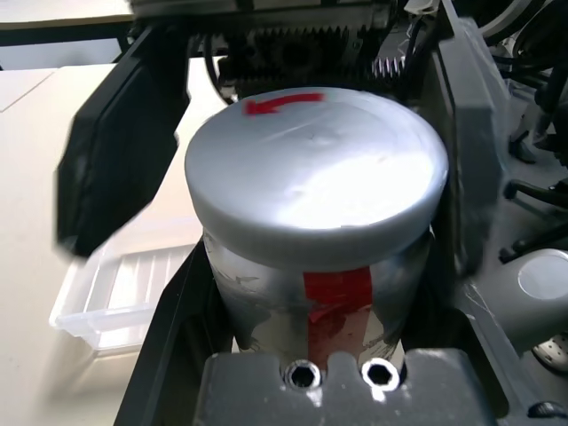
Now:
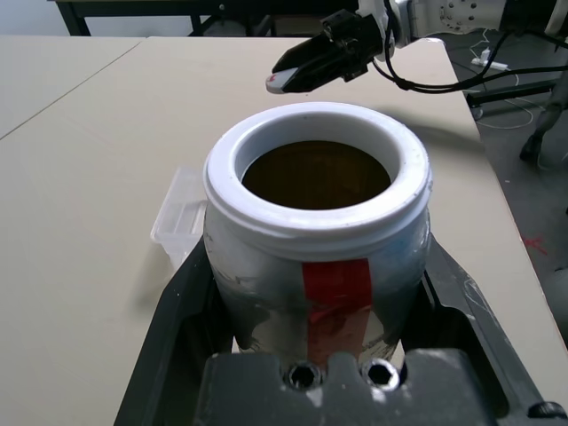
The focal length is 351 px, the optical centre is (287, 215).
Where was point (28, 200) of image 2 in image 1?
out of view
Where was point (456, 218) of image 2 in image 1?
hidden
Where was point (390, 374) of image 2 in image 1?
on the gripper
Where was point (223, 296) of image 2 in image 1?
on the gripper
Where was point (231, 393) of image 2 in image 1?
on the gripper
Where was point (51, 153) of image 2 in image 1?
out of view
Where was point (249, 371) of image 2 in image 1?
on the gripper
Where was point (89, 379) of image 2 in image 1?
out of view
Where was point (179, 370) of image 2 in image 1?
on the gripper
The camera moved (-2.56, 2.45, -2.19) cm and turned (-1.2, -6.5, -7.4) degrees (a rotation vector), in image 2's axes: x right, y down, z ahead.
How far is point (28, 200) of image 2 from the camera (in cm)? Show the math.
Same point in image 1: out of view, so can't triangulate
Estimated depth ≈ 31.6 cm
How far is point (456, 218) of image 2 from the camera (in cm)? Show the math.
Same point in image 1: hidden, so can't triangulate
Estimated depth ≈ 30.5 cm
